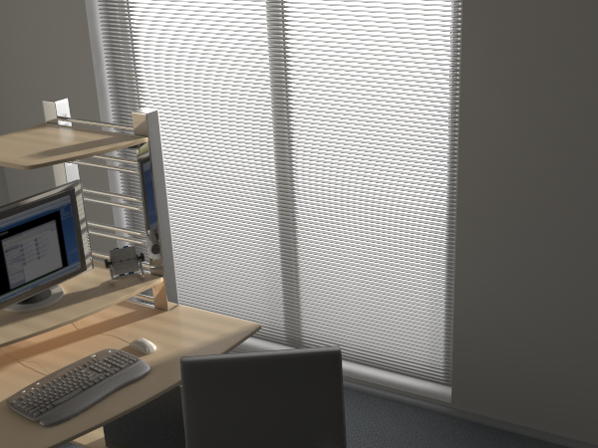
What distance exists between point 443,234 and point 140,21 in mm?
1930

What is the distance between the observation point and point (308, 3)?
12.9ft

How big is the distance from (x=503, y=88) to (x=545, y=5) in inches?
14.2

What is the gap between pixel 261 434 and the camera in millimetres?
2661

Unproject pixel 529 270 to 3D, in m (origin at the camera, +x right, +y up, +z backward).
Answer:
(0.98, -0.20, -3.71)

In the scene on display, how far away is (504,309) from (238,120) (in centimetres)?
157

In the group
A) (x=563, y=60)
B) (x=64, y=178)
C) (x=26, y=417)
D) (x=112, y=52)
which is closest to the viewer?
(x=26, y=417)

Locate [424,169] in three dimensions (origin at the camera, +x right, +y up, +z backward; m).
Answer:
(0.56, 0.24, -3.91)

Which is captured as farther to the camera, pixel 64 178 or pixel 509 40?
pixel 64 178

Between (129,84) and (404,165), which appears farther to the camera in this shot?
(129,84)

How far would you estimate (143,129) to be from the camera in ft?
11.2

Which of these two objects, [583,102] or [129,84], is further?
[129,84]

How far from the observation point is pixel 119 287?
3.55 metres

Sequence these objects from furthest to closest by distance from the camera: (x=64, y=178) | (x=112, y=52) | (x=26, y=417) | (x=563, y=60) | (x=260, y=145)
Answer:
(x=112, y=52)
(x=260, y=145)
(x=64, y=178)
(x=563, y=60)
(x=26, y=417)

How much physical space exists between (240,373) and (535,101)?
1659 millimetres

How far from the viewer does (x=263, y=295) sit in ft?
15.2

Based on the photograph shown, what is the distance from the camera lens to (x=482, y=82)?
140 inches

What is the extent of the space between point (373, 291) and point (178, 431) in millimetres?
1204

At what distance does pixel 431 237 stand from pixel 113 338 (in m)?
1.48

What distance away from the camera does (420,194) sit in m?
3.96

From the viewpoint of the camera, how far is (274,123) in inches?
166

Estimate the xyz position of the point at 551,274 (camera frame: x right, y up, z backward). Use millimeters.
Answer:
(1065, -212, -3662)

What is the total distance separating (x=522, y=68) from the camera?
11.3 feet
